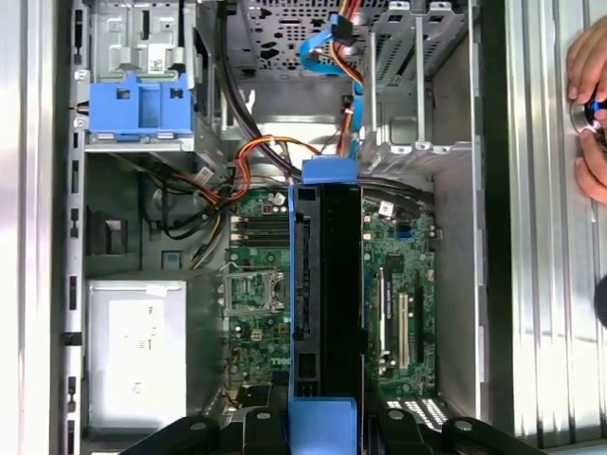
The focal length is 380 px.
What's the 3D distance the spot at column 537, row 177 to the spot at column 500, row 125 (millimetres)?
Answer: 228 mm
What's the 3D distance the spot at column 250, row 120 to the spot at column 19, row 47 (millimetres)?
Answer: 347 mm
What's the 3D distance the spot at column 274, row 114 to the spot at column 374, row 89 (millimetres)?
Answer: 179 mm
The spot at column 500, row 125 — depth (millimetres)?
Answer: 295 mm
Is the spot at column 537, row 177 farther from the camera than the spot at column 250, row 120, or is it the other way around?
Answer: the spot at column 537, row 177
